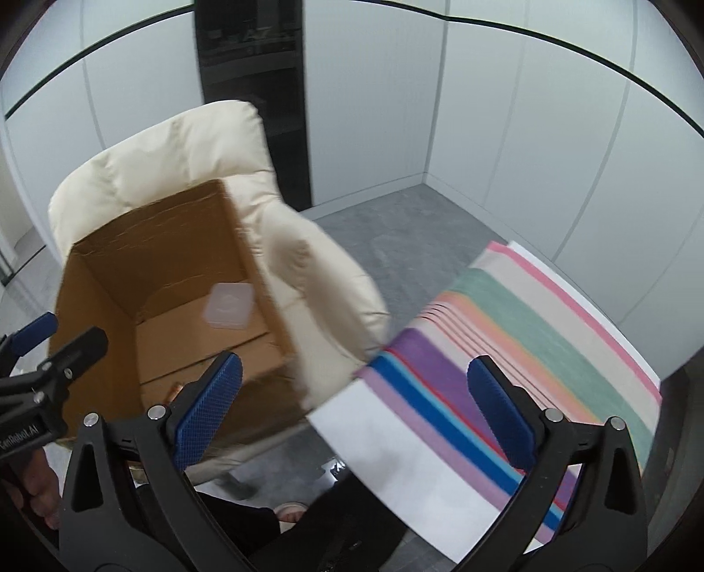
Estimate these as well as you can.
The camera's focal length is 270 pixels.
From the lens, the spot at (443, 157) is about 1350 mm away.
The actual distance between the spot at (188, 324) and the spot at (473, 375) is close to 466 mm.
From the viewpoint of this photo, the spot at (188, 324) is 413 mm away.
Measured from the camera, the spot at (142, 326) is 397 mm away.
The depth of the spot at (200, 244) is 392 mm.
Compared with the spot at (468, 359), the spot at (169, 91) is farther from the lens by 190 mm.
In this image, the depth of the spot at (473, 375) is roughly 100 mm.
